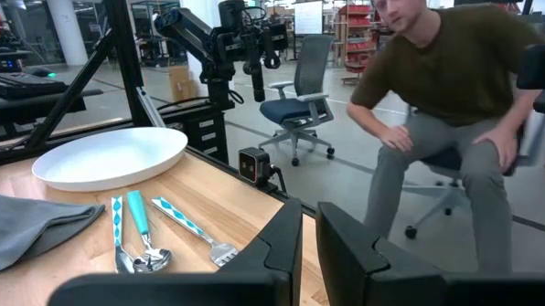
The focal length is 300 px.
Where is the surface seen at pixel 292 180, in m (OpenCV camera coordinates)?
(0.151, 0.211, 2.267)

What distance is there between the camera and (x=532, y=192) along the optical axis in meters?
1.96

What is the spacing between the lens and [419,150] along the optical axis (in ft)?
3.42

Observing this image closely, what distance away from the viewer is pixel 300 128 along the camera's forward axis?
263.6 cm

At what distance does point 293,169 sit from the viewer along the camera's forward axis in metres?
2.45

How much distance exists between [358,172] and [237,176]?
6.585 feet

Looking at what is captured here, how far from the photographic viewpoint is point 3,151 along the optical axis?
578 mm

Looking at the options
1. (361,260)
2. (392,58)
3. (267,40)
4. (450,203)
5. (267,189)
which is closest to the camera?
(361,260)

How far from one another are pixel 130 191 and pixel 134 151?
0.18 metres

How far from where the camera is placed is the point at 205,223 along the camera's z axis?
38.2cm

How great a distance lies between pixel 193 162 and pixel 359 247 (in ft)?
1.70

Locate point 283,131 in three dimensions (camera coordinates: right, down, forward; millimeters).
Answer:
(111, -210, 2860)

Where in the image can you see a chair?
(441, 160)

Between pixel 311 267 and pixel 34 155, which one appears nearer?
pixel 311 267

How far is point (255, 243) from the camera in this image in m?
0.07

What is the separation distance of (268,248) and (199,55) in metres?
0.88

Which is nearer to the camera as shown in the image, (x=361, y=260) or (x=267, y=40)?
(x=361, y=260)

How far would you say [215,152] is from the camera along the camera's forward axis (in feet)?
3.00
